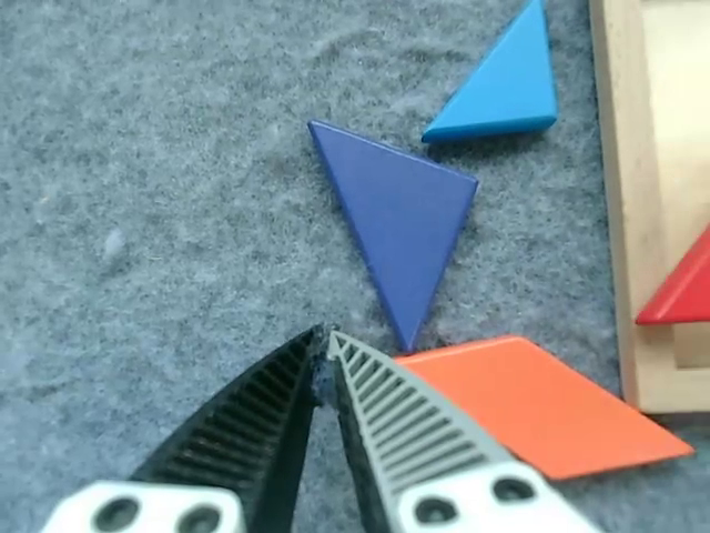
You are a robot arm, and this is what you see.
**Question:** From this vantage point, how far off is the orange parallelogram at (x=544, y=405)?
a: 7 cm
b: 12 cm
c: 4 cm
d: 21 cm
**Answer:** b

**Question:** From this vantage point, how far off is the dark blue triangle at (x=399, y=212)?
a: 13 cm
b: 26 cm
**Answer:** a

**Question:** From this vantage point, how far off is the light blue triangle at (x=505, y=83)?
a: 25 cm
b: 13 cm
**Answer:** b

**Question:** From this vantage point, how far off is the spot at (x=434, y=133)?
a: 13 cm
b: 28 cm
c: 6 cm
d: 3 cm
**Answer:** a

